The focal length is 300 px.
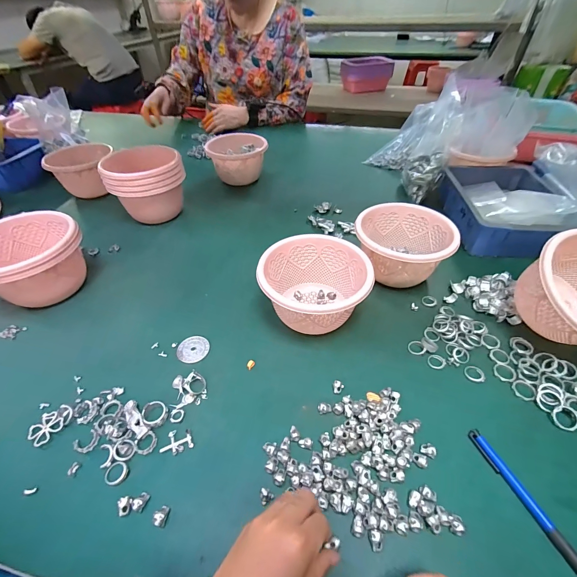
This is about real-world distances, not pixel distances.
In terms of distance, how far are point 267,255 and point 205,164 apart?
1.911ft

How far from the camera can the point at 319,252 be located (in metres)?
0.460

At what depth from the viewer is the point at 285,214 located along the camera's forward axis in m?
0.665

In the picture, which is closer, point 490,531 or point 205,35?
point 490,531

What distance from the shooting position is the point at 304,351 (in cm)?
40.4

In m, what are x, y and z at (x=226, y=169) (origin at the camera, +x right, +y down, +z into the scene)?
(-0.145, -0.278, 0.701)

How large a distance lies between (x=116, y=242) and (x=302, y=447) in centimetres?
52.0

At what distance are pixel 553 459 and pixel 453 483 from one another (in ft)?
0.367

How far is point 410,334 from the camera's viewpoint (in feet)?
1.374

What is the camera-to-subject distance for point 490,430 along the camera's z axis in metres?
0.327

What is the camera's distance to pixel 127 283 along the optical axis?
1.694 feet

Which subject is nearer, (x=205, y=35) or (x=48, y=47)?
(x=205, y=35)

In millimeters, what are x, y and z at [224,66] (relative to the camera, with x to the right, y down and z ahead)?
(-217, -757, 1018)

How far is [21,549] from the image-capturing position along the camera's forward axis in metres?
0.257

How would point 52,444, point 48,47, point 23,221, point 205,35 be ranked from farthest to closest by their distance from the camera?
point 48,47, point 205,35, point 23,221, point 52,444

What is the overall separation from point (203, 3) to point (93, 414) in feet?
4.105

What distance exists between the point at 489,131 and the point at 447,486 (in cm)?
65.8

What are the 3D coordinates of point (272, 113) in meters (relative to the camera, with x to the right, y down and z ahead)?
(-0.057, -0.604, 1.034)

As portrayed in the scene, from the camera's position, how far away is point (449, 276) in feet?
1.621

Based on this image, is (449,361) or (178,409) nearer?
(178,409)

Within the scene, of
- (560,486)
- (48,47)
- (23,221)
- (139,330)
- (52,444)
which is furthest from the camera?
(48,47)

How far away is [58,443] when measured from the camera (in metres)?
0.326

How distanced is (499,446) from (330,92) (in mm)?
2300
